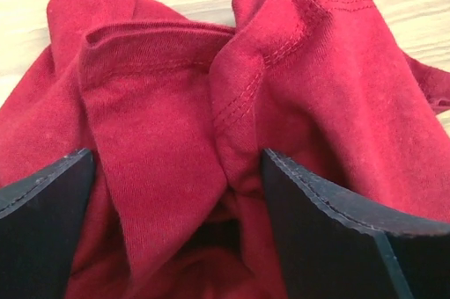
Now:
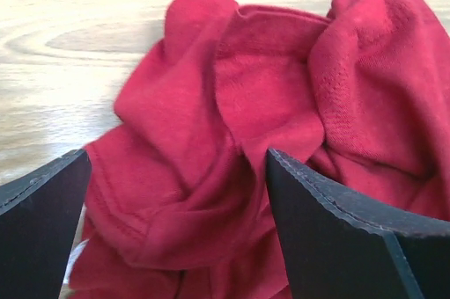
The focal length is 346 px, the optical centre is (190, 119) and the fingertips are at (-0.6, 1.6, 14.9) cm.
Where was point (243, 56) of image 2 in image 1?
[120, 81]
